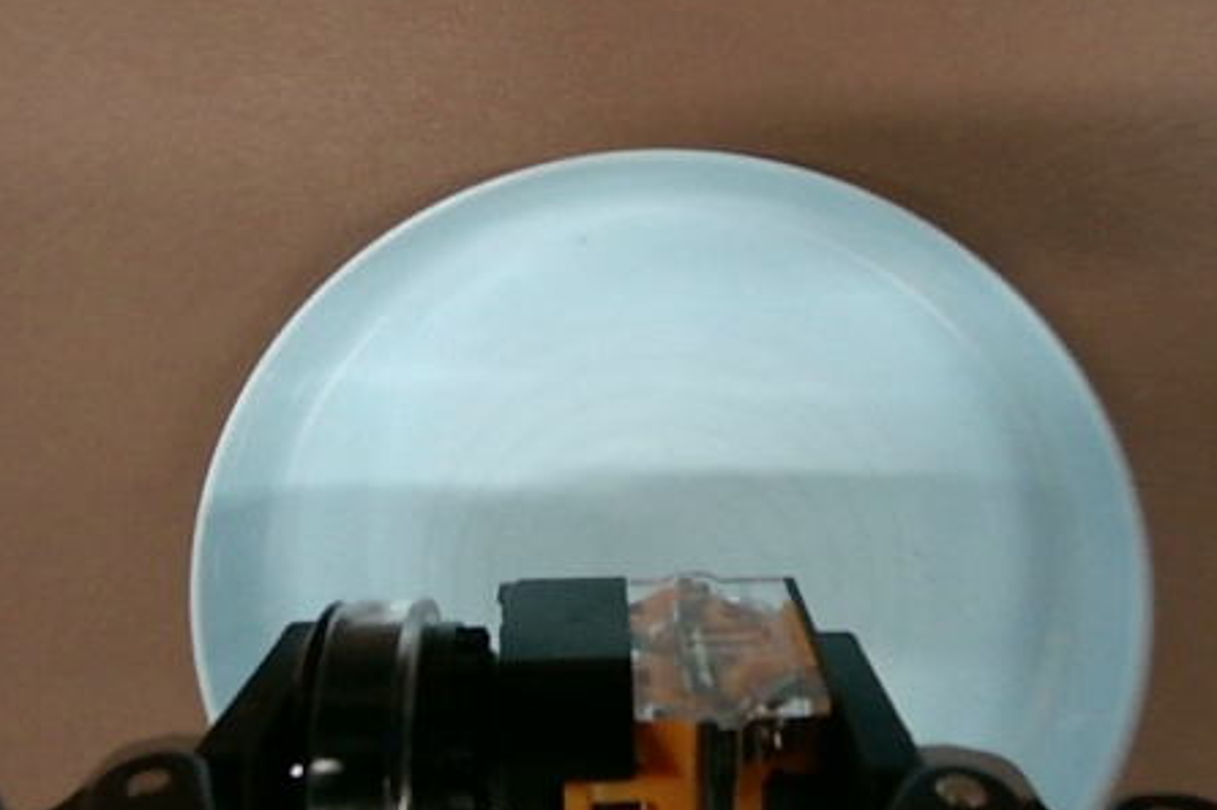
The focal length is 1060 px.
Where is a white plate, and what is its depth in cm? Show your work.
Position in the image: (615, 364)
Edges: (238, 403), (1139, 519)
Apparent size = √((1139 − 238)² + (519 − 403)²) = 908 px
True size ≈ 17.3 cm
Distance = focal length × true size / apparent size = 1060 × 17.3 / 908 = 20.2 cm
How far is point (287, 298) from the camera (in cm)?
21.7
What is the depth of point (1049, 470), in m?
0.207
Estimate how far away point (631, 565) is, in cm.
21.7
